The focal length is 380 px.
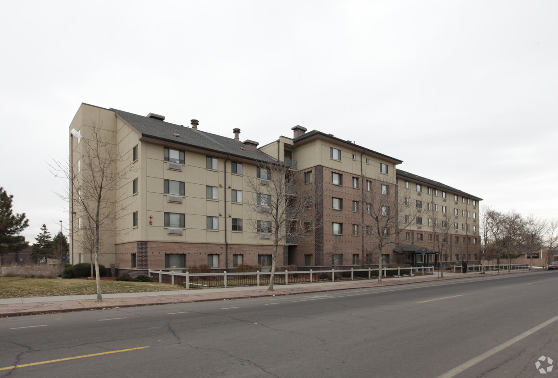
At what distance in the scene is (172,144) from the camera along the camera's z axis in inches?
1140

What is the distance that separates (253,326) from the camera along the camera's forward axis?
9531 mm

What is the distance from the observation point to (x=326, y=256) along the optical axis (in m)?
35.1

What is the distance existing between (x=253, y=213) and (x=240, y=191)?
228cm

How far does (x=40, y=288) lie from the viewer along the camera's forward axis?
17234mm

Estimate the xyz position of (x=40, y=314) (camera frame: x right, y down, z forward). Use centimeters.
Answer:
(-757, 399, 1206)

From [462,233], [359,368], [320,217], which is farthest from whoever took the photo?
[462,233]

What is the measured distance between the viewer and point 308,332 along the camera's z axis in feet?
29.0

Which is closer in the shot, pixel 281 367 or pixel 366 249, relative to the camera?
pixel 281 367

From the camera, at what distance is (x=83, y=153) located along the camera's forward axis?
32.1 metres

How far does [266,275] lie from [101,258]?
46.6 feet

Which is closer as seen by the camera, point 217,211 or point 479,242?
point 217,211

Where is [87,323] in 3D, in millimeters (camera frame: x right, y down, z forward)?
(-5119, 3597, 10156)

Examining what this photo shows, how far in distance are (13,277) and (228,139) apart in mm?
22700

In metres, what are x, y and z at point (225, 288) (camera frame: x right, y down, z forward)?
(-3.01, 5.63, 21.42)

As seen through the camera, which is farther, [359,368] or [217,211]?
[217,211]

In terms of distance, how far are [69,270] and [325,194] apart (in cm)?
2214

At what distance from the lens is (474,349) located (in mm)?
7391

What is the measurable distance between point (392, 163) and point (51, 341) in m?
41.3

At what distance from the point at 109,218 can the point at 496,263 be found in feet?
235

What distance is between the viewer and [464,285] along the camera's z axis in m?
24.8

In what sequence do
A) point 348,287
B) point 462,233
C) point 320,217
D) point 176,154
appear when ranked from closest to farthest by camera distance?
1. point 348,287
2. point 176,154
3. point 320,217
4. point 462,233

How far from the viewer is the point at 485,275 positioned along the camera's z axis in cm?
4091
